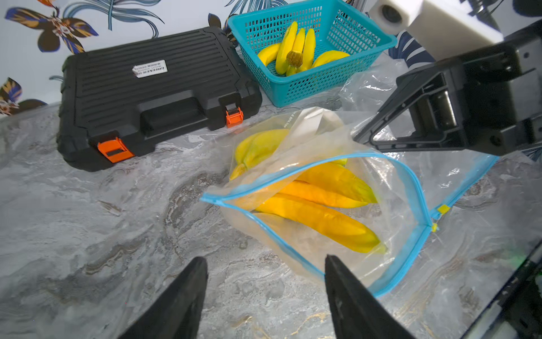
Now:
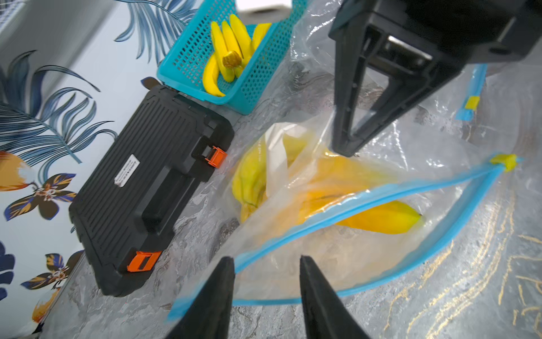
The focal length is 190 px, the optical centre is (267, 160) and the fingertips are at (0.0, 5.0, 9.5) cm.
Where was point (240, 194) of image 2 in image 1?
[242, 154]
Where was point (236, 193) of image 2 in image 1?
[238, 152]
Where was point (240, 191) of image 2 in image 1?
[244, 152]
